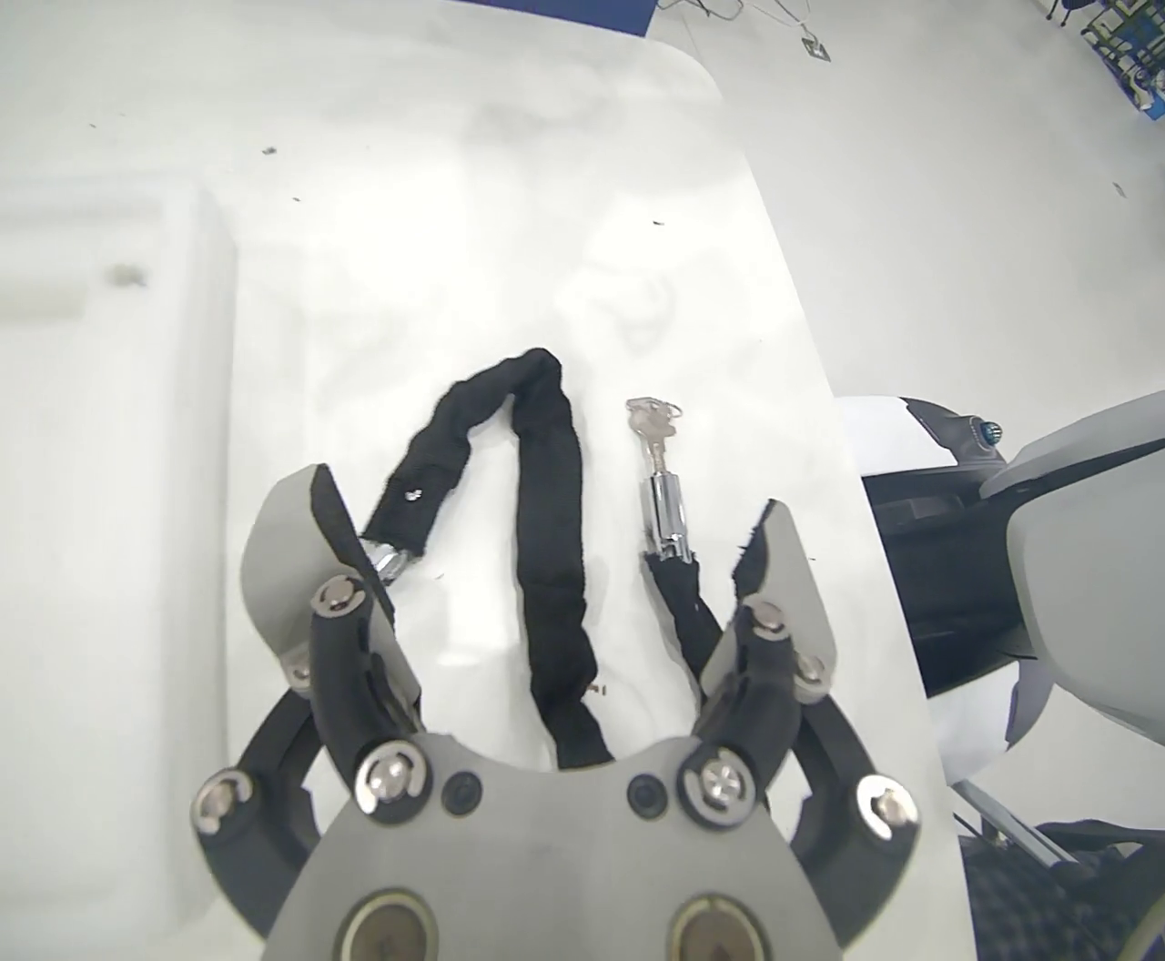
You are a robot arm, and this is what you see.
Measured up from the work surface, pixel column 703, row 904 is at 16.3 centimetres.
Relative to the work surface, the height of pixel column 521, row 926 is 15.9 centimetres.
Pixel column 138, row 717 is 3.8 centimetres above the work surface.
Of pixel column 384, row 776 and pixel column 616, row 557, pixel column 384, row 776 is higher.
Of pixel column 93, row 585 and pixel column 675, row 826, pixel column 93, row 585 is lower.
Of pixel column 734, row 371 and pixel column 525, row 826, pixel column 734, row 371 is lower.
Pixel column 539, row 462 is 1.6 centimetres above the work surface.
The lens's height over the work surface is 21.6 centimetres.
